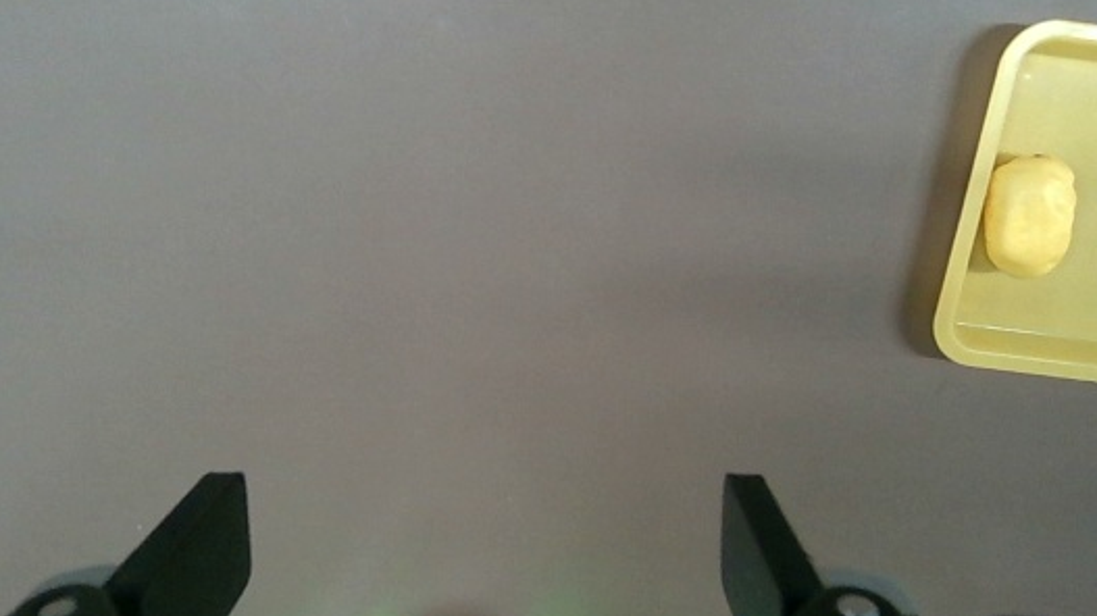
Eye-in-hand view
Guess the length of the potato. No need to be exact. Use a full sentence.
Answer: In real life, the potato is about 8 centimetres long.
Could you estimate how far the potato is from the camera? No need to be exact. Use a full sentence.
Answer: The potato is at a depth of 56 centimetres.
